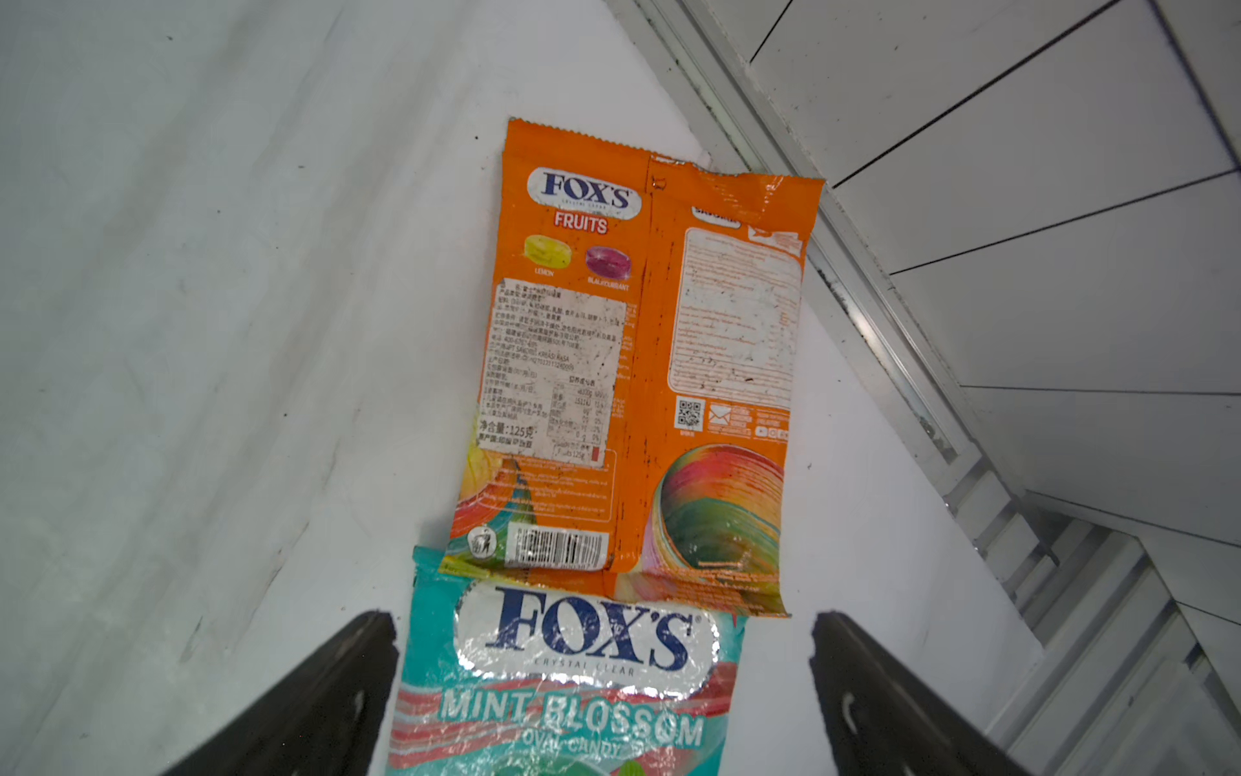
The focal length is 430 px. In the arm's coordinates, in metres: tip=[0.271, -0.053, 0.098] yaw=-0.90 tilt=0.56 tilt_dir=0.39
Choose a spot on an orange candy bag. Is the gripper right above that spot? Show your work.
Orange candy bag: at (622, 486)
Going straight down, the gripper lands at: (575, 550)
Error right in the picture ~ 0.018 m
Error up in the picture ~ 0.021 m
Picture right, in the arm's axes = (cos(yaw), sin(yaw)) = (cos(-0.90), sin(-0.90)) = (0.622, -0.783)
Picture up, in the arm's axes = (-sin(yaw), cos(yaw)) = (0.783, 0.622)
Move = error right * picture right + error up * picture up = 0.018 * (0.622, -0.783) + 0.021 * (0.783, 0.622) = (0.028, -0.001) m
New position = tip + move = (0.271, -0.053) + (0.028, -0.001) = (0.299, -0.054) m
Length of the move = sqrt(0.028**2 + (-0.001)**2) = 0.028 m
Lined up (within 0.02 m)? 0.028 >= 0.02, so no
